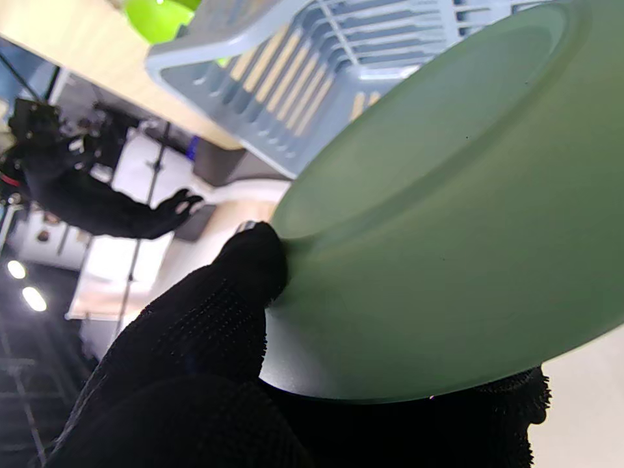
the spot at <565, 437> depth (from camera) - 40.8 centimetres
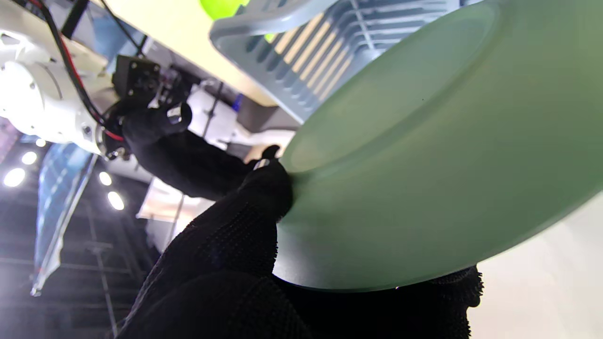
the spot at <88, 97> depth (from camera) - 25.5 centimetres
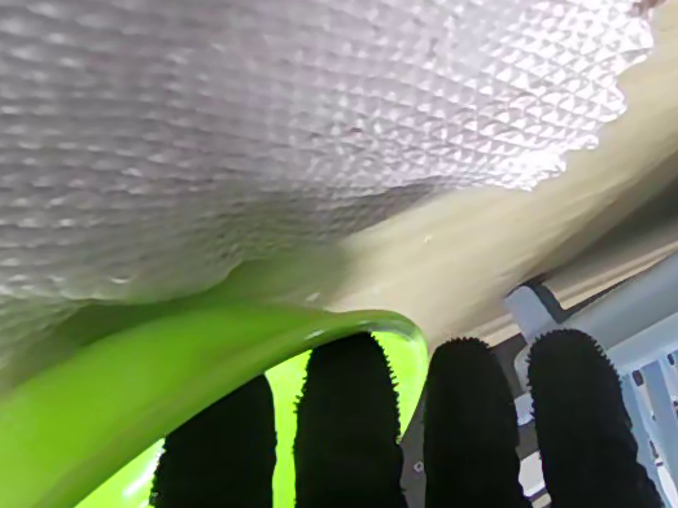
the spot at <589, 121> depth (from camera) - 14.5 centimetres
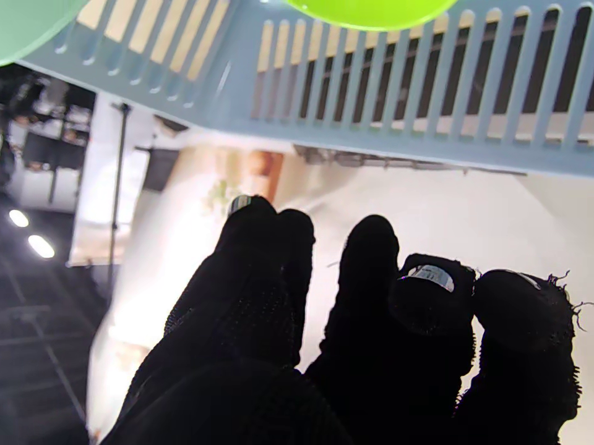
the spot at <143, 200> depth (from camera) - 112.8 centimetres
